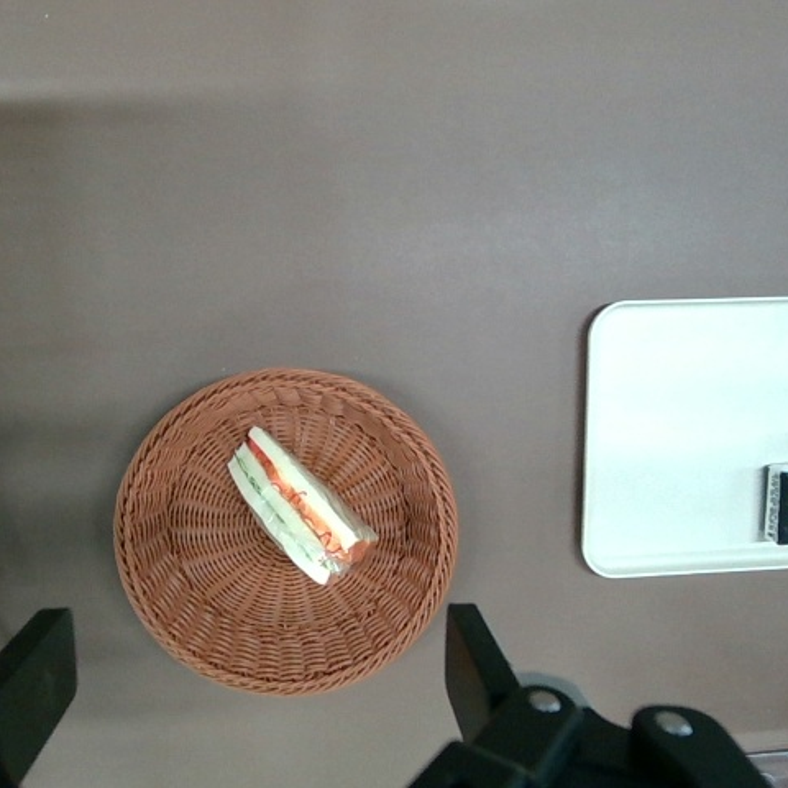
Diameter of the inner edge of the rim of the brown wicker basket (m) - 0.275m
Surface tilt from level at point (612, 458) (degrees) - 0°
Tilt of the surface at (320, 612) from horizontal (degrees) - 6°
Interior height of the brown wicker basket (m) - 0.048m
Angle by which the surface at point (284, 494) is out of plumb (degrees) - 48°
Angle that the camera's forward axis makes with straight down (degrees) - 11°
